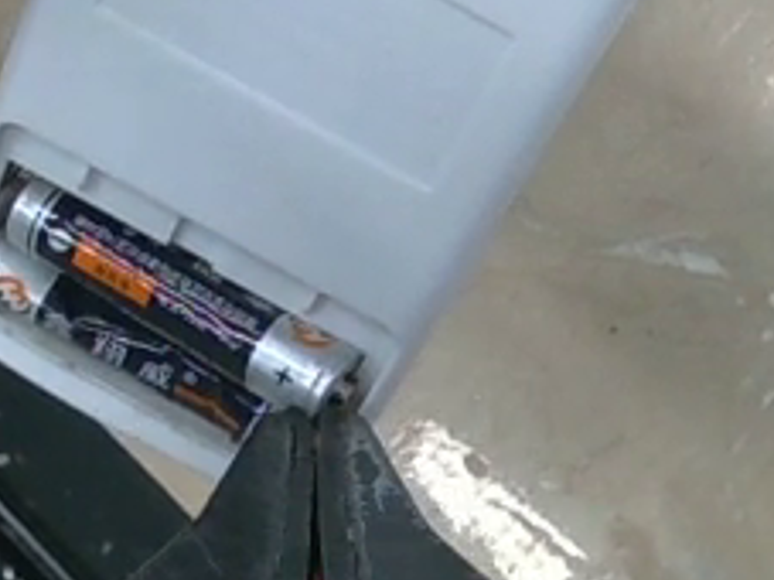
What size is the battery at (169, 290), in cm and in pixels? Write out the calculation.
Real span ~ 4.2 cm
Opposite edges: (8, 196), (346, 395)
Apparent span = sqrt((346 - 8)**2 + (395 - 196)**2) = 392 px
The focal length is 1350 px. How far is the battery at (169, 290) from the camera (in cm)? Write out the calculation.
Depth = focal length * real span / apparent span = 1350 * 4.2 / 392 = 14.5 cm
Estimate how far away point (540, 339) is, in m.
0.294
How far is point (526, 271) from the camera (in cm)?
29.4
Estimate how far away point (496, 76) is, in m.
0.122
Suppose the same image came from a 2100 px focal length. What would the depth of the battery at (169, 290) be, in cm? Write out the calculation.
Depth = focal length * real span / apparent span = 2100 * 4.2 / 392 = 22.5 cm
